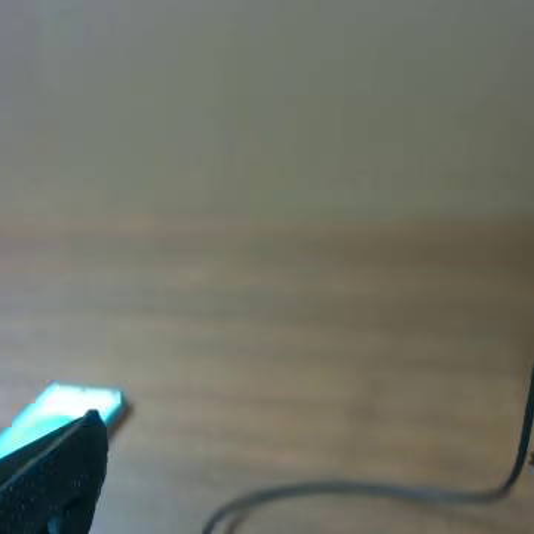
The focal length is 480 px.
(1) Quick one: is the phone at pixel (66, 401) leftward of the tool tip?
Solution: Yes.
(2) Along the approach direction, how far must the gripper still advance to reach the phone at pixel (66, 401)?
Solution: 7.9 in.
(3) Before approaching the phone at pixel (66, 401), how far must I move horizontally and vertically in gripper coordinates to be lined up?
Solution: Left 7.8 in, then down 6.4 in.
